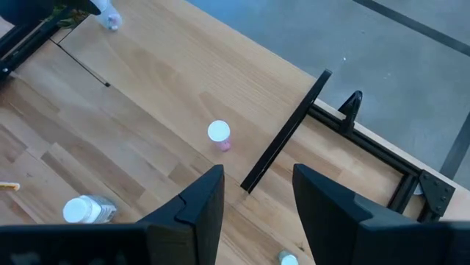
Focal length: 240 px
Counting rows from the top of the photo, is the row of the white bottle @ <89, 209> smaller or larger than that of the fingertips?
larger
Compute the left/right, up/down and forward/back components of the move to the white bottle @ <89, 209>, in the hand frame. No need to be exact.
left: 10 in, down: 8 in, forward: 9 in
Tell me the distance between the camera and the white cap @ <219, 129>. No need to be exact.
11 in
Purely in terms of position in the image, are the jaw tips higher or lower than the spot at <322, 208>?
higher
